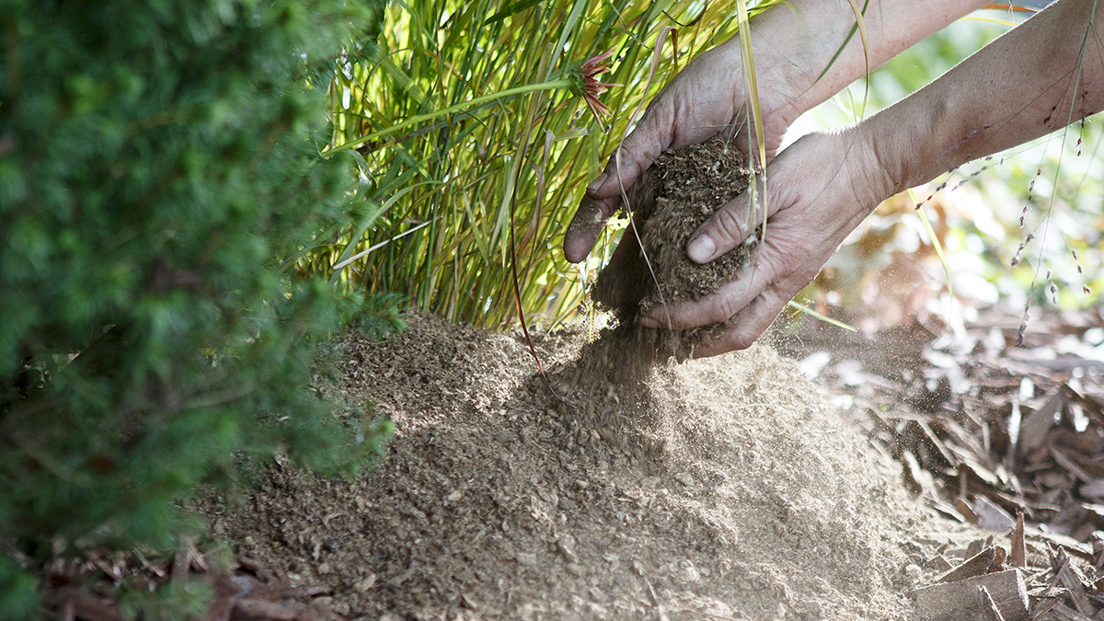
What's the distance from my viewpoint to the handful of mulch at <669, 237>? No need to be exact.
657 millimetres

I need to know: is the plant stem at <454, 109> over 1200 millimetres from the camera? (yes/no)
No

Is the distance from the camera to the point at <610, 447> smaller than the distance from the camera to the point at <188, 31>? (yes/no)
No

how far away is the point at <204, 20> from the camera in this shot
No need to be exact.
359 millimetres

Can you tell how far the point at <975, 108> is from the camera? No need to be exact.
690 millimetres

What's the length of the vector from the plant stem at <454, 109> to the handful of mulch at <669, 237>? No need to be exact.
196 millimetres

